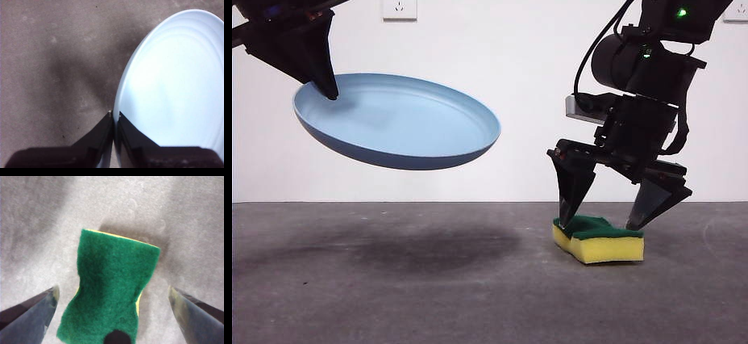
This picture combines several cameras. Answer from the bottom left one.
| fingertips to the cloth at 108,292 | 7mm |
